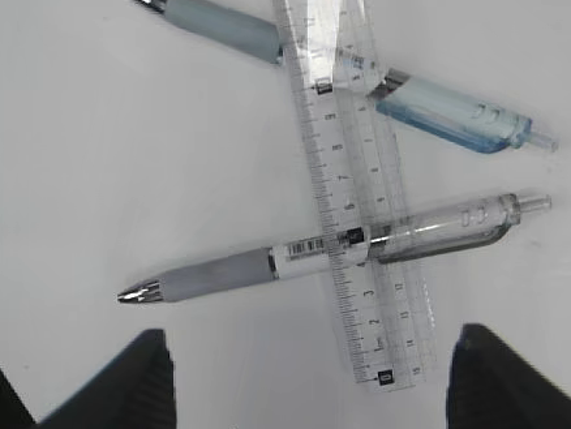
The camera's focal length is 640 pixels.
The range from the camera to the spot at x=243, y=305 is 22.9cm.
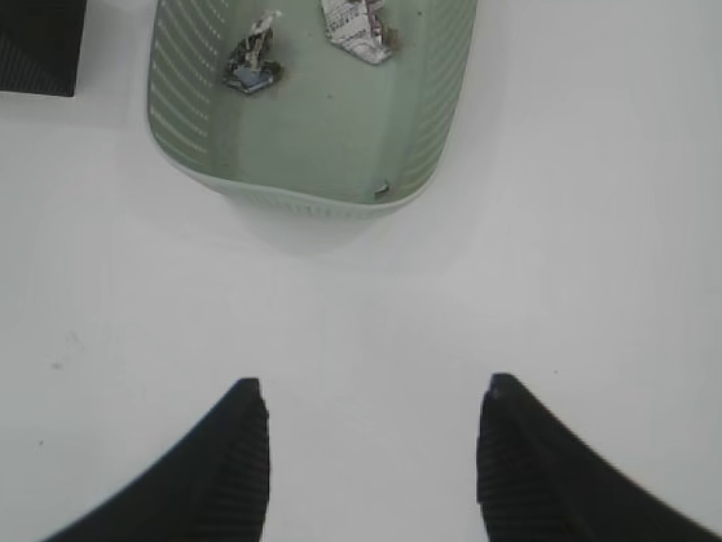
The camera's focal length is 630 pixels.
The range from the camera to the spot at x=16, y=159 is 39.5cm.
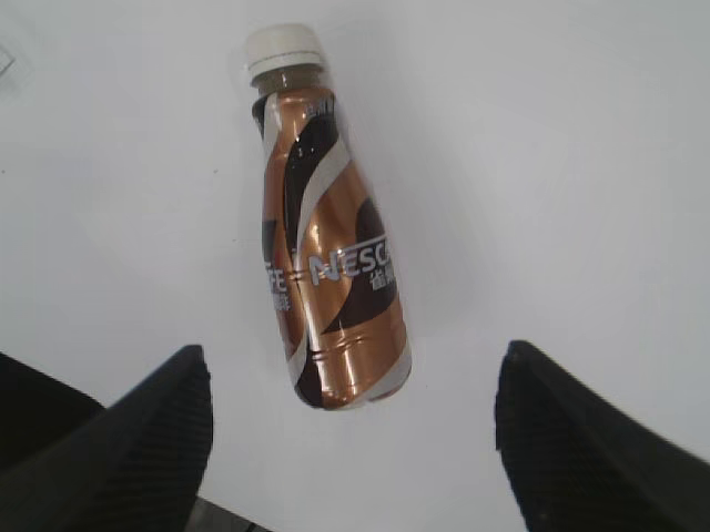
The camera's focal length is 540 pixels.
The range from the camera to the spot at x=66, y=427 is 28.7cm.
